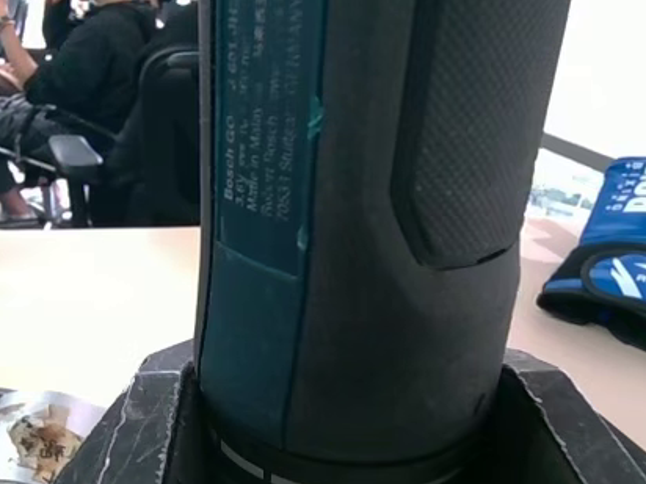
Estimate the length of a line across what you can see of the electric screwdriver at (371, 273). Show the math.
Physical span ≈ 3.4 cm
Endpoints: (202, 271), (517, 275)
Apparent span = √((517 − 202)² + (275 − 271)²) = 315 px
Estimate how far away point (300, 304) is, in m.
0.06
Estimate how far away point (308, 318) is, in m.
0.06
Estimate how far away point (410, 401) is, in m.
0.07
